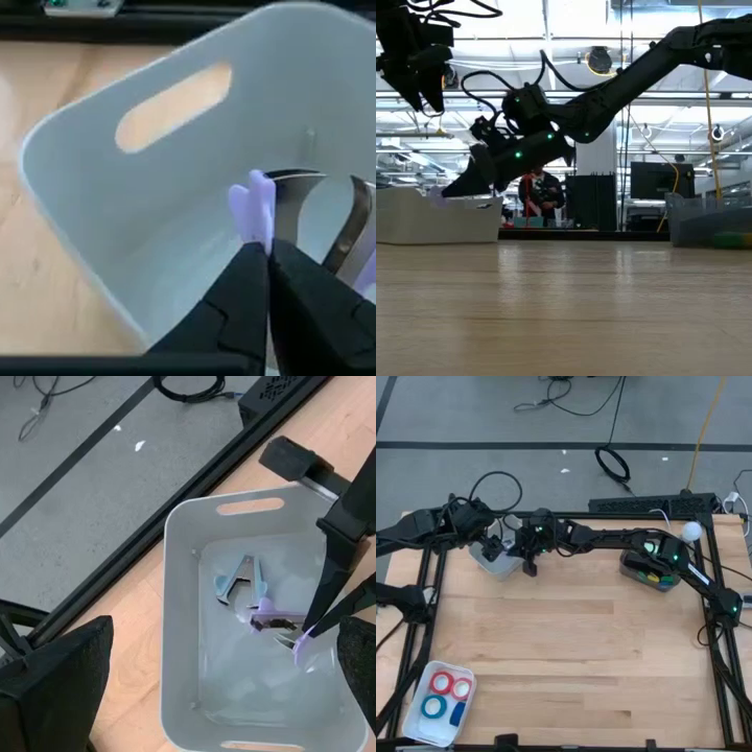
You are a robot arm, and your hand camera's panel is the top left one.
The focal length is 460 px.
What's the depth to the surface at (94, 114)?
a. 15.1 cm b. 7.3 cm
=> a.
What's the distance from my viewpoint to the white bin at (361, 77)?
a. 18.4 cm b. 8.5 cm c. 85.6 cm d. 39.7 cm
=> a.
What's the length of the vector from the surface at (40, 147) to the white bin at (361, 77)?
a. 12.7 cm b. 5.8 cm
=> a.
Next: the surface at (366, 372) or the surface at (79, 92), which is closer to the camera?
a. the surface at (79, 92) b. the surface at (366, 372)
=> b.
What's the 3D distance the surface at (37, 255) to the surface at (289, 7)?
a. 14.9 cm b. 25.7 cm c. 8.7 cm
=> a.
